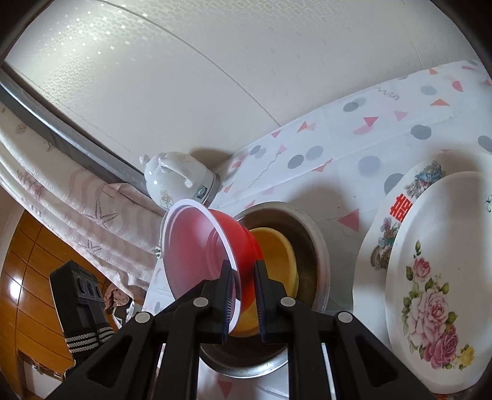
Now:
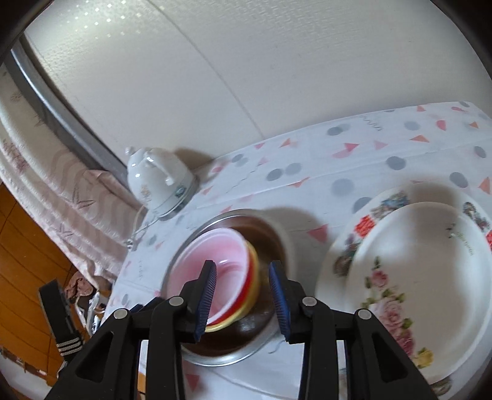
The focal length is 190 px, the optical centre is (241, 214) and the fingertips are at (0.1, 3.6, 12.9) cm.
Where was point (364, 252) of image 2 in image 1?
[403, 238]
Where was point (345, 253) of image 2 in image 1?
[382, 241]
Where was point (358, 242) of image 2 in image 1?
[396, 227]
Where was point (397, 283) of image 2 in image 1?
[440, 272]
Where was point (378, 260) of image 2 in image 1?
[419, 246]
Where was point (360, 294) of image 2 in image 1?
[402, 287]
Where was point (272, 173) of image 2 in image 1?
[293, 160]
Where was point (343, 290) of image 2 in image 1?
[384, 284]
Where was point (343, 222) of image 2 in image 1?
[375, 204]
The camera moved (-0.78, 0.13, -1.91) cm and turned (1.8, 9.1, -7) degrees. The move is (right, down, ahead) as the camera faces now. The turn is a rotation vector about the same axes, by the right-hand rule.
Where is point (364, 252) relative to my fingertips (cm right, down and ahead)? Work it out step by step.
In image 1: (403, 238)
Lens distortion: too large to triangulate
Depth by eye ~ 13.1 cm
Right of the camera ~ 10.1 cm
Down from the camera ~ 3.2 cm
Offset = (right, down, depth) - fingertips = (10.1, 3.2, 13.1) - (0.1, 3.6, 12.9) = (10.0, -0.4, 0.2) cm
Between the fingers? no
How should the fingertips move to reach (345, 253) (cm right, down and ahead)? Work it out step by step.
In image 1: (382, 241)
Lens distortion: too large to triangulate
Depth by eye ~ 14.0 cm
Right of the camera ~ 8.7 cm
Down from the camera ~ 3.3 cm
Offset = (right, down, depth) - fingertips = (8.7, 3.3, 14.0) - (0.1, 3.6, 12.9) = (8.6, -0.3, 1.1) cm
Between the fingers? no
